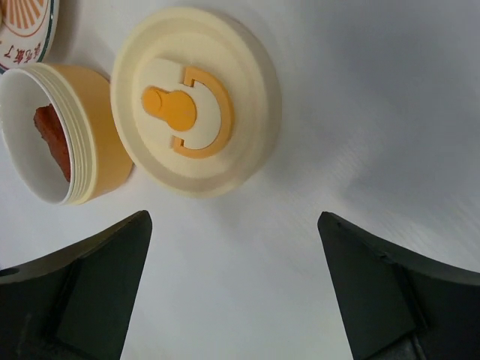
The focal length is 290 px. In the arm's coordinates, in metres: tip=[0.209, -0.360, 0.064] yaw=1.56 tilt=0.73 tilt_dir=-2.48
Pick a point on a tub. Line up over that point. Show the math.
Tub: pixel (83, 143)
Where the gripper would land: (274, 192)
Error right in the picture: about -0.131 m
Error up in the picture: about 0.026 m
Picture right, in the arm's axes = (cos(yaw), sin(yaw)) = (cos(1.56), sin(1.56)) = (0.011, 1.000)
Picture up, in the arm's axes = (-sin(yaw), cos(yaw)) = (-1.000, 0.011)
Move = error right * picture right + error up * picture up = -0.131 * (0.011, 1.000) + 0.026 * (-1.000, 0.011) = (-0.027, -0.131) m
Goal = tip + move = (0.209, -0.360) + (-0.027, -0.131) = (0.182, -0.491) m
Distance to move = sqrt((-0.027)^2 + (-0.131)^2) = 0.134 m
Already lined up (within 0.02 m)? 0.134 >= 0.02, so no
